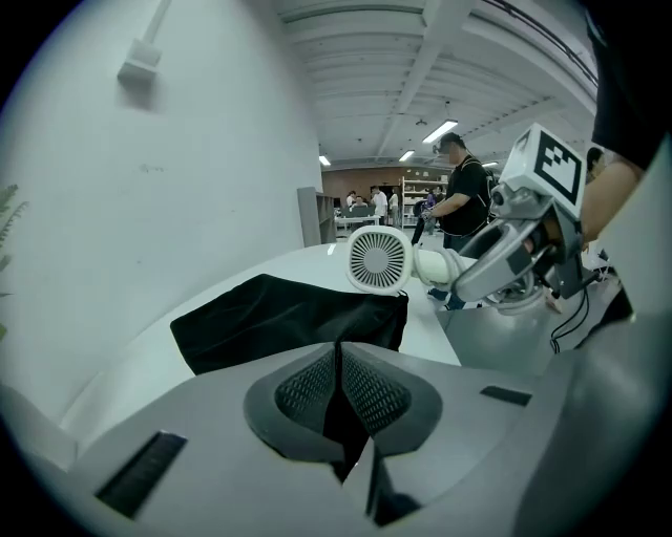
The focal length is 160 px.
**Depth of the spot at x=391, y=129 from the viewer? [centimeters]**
285.4 cm.

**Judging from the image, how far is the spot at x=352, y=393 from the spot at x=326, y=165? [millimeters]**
5265 mm.

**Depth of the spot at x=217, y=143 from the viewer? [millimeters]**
368 mm.

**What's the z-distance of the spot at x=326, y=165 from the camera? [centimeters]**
428.2 cm.

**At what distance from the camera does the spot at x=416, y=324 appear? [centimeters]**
20.7 cm.

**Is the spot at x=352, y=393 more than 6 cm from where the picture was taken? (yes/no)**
Yes.

